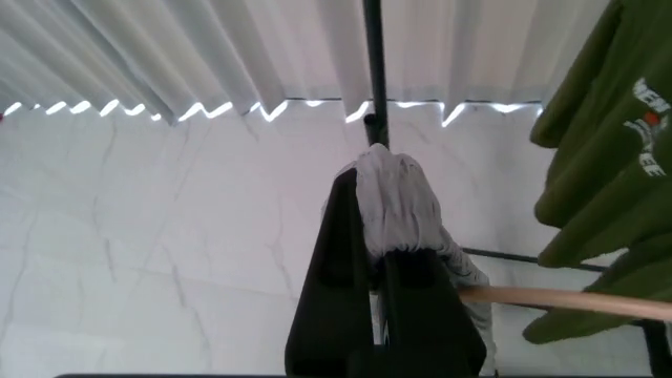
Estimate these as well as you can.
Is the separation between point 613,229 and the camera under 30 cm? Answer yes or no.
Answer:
no
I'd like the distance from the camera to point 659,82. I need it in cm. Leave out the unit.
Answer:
39.9
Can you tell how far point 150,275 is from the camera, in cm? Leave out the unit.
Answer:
131.2
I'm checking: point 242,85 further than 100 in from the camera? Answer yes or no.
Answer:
no
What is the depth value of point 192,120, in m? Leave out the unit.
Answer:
1.699
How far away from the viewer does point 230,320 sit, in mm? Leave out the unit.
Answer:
1176
